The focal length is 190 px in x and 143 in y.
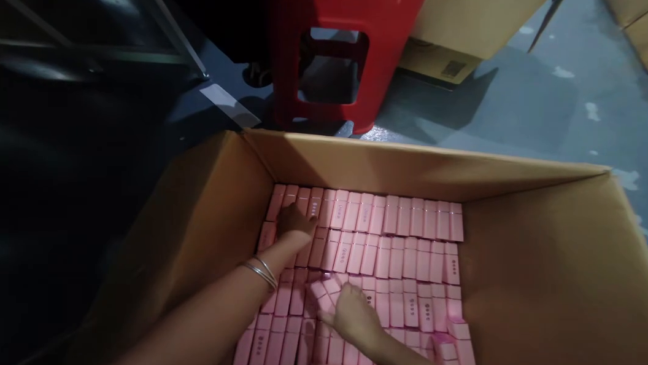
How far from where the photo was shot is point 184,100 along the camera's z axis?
30.19 inches

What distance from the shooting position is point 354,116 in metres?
0.68

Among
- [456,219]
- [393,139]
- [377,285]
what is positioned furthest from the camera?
[393,139]

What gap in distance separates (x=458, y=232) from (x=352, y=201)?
261 mm

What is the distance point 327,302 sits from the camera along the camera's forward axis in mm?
360

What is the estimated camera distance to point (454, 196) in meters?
0.42

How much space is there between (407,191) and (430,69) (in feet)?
2.49

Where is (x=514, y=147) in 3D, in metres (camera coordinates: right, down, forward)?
(0.757, -0.182, 0.809)

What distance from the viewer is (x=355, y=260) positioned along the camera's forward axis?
16.92 inches

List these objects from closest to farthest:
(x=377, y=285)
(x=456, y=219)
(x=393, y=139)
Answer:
(x=377, y=285)
(x=456, y=219)
(x=393, y=139)

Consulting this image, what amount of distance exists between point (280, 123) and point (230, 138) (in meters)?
0.55

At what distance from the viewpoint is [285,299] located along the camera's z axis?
15.04 inches

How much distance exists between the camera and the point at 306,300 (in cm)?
38.6

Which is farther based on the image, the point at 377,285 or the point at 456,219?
the point at 456,219

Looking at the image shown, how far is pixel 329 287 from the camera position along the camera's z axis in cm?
37.4

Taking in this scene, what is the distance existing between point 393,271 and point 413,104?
82.0 cm

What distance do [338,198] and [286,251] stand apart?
0.22m

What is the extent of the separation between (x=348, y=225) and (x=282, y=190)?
7.42 inches

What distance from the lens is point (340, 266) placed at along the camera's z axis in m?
0.42

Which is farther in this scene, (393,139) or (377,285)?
(393,139)

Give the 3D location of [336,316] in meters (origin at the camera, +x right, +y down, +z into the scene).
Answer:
(0.021, 0.305, 0.305)

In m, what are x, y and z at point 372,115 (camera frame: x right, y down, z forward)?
(0.171, -0.313, 0.711)
